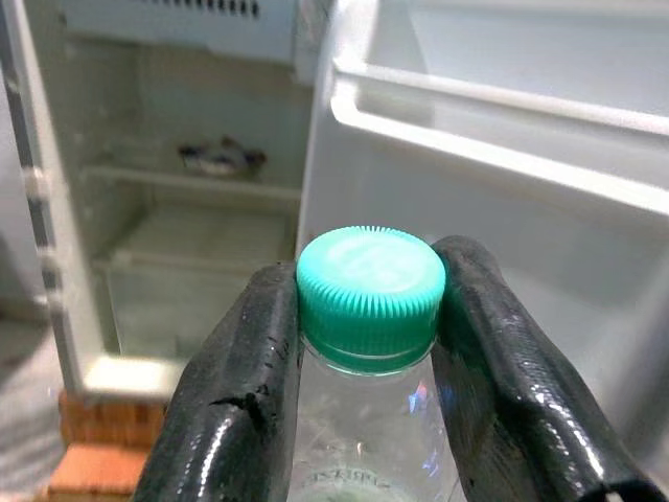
| the green cap width | 27 mm |
| camera range to the bottle | 105 mm |
